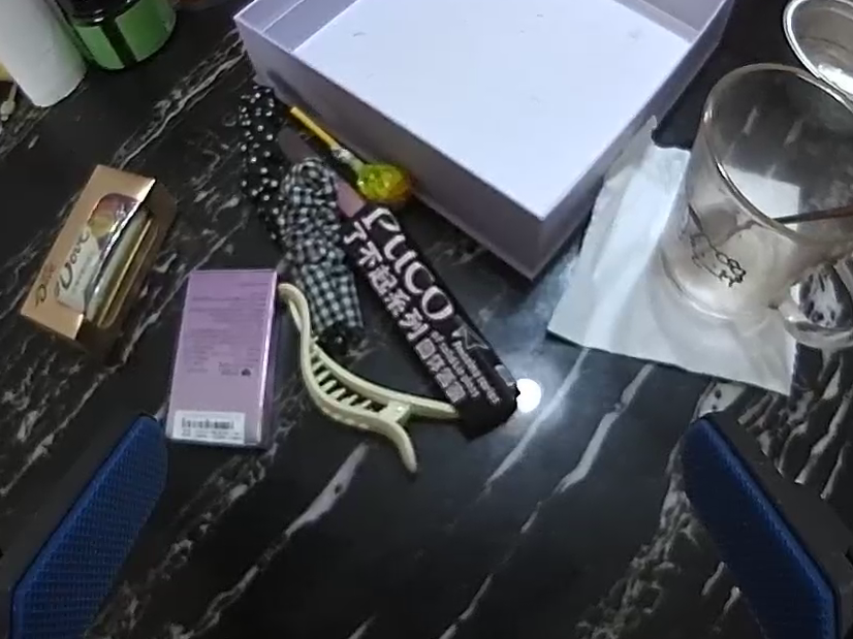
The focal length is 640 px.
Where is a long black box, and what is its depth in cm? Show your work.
Position in the image: (434, 309)
Endpoints: (391, 319), (443, 284)
Apparent span = √((443 - 391)² + (319 - 284)²) = 63 px
Physical span ≈ 3.0 cm
Depth = focal length × physical span / apparent span = 640 × 3.0 / 63 = 30.5 cm
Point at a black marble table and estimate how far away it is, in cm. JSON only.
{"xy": [542, 556], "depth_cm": 25.7}
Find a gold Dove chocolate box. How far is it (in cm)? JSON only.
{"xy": [98, 257], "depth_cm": 30.6}
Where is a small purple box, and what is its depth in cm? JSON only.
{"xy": [224, 360], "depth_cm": 29.7}
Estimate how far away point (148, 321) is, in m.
0.328
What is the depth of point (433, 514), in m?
0.271
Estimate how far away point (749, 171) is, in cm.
29.0
